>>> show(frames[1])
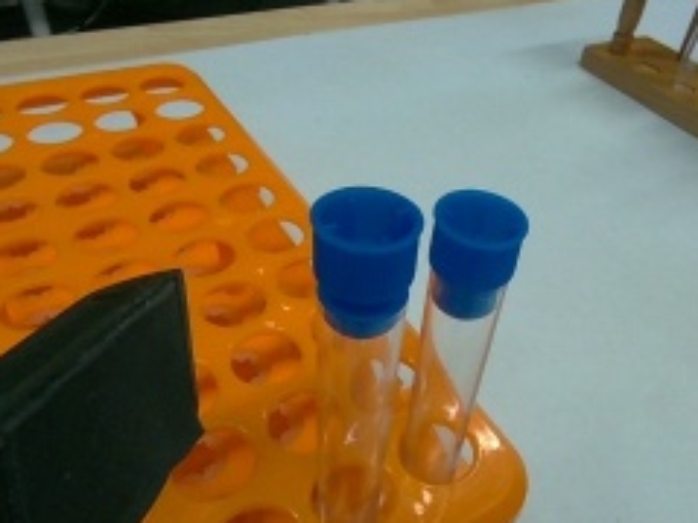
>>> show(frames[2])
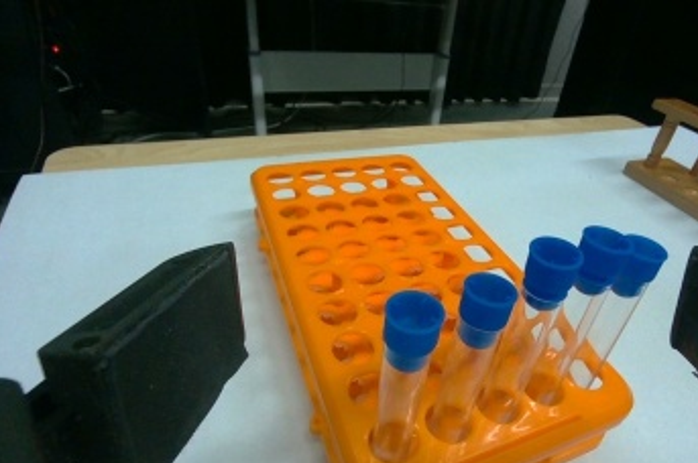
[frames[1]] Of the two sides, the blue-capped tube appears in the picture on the right.
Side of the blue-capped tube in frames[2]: right.
